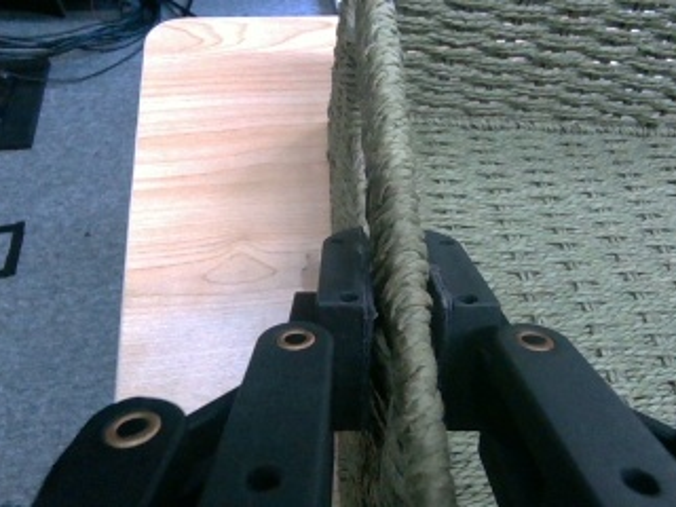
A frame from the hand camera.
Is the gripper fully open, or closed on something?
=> Closed on the basket's edge
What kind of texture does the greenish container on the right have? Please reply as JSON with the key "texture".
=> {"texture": "woven"}
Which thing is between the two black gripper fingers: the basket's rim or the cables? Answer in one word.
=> Rim
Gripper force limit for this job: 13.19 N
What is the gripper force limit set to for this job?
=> 13.19 N
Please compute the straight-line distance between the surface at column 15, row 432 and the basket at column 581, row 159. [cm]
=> 85.5 cm
